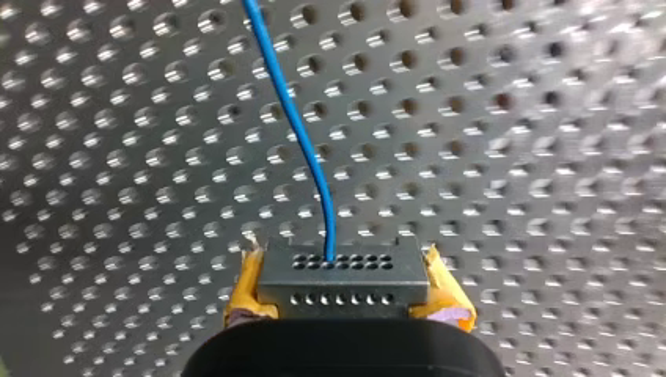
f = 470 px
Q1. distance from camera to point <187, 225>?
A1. approximately 24.5 centimetres

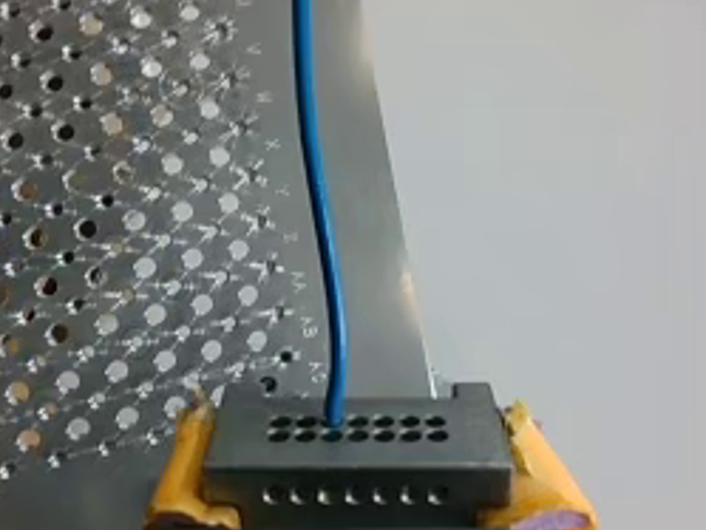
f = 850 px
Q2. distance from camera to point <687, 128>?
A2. approximately 43.7 centimetres

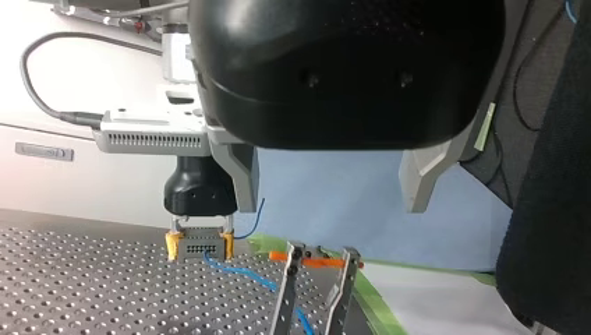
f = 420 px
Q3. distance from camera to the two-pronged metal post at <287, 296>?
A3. approximately 17.0 centimetres

